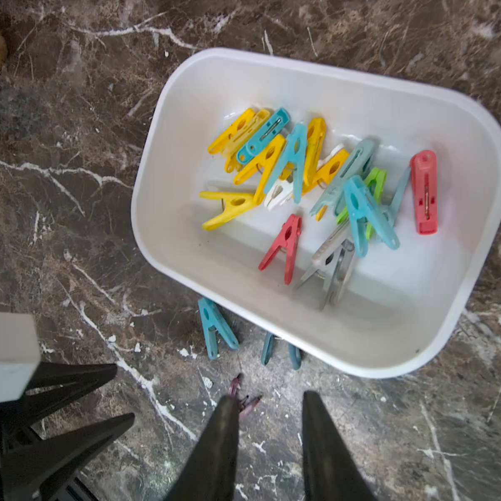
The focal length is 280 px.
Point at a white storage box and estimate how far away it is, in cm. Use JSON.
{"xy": [388, 329], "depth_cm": 21.2}
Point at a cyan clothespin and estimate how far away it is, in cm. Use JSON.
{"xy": [212, 319], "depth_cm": 26.9}
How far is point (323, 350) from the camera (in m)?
0.18
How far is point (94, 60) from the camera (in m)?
0.34
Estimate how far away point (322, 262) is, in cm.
21.5
